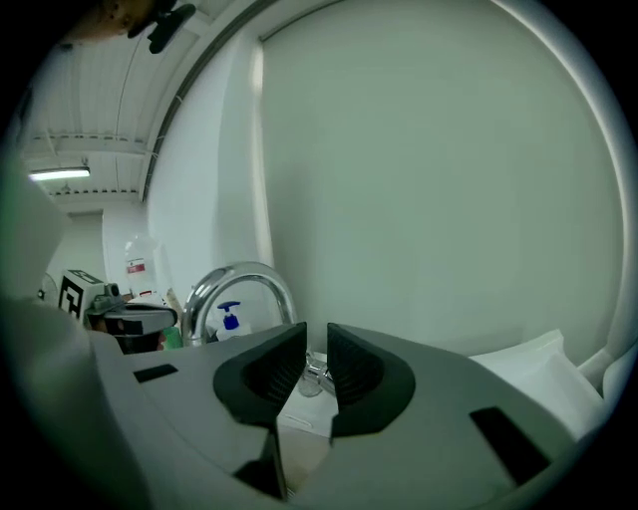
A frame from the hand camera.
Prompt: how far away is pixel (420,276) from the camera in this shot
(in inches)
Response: 11.7 in

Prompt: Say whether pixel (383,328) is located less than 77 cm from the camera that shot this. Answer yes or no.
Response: Yes

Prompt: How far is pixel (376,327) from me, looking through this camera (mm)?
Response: 354 mm

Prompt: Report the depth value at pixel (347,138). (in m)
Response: 0.337 m

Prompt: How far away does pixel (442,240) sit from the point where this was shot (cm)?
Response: 26.9 cm

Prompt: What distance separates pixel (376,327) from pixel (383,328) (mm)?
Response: 18 mm

